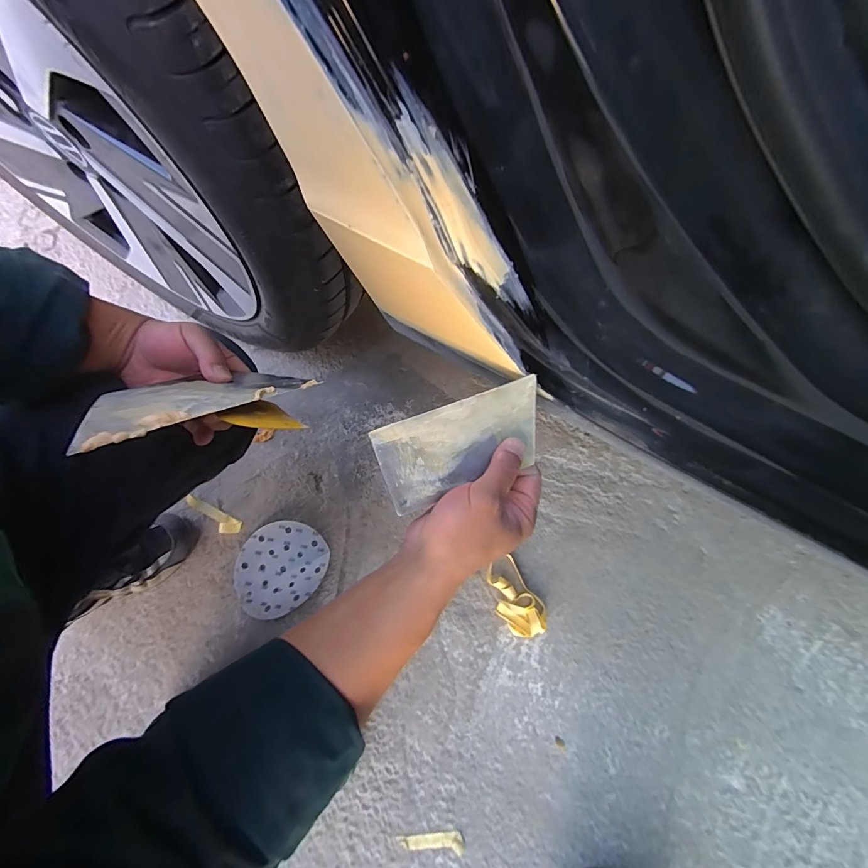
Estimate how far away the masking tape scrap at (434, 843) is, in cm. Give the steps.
Opposite edges: (396, 837), (464, 845)
Physical span ≈ 8.9 cm
Span in pixels = √((464 − 396)² + (845 − 837)²) = 68 px
Focal length ≈ 390 px
Depth = focal length × physical span ÷ span in pixels = 390 × 8.9 ÷ 68 = 51.0 cm
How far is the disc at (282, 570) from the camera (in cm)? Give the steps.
Opposite edges: (278, 520), (277, 619)
Physical span ≈ 15.3 cm
Span in pixels = √((278 − 277)² + (619 − 520)²) = 99 px
Depth = focal length × physical span ÷ span in pixels = 390 × 15.3 ÷ 99 = 60.3 cm
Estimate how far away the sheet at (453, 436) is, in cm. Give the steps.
Opposite edges: (381, 473), (536, 419)
Physical span ≈ 13.6 cm
Span in pixels = √((536 − 381)² + (473 − 419)²) = 164 px
Depth = focal length × physical span ÷ span in pixels = 390 × 13.6 ÷ 164 = 32.3 cm
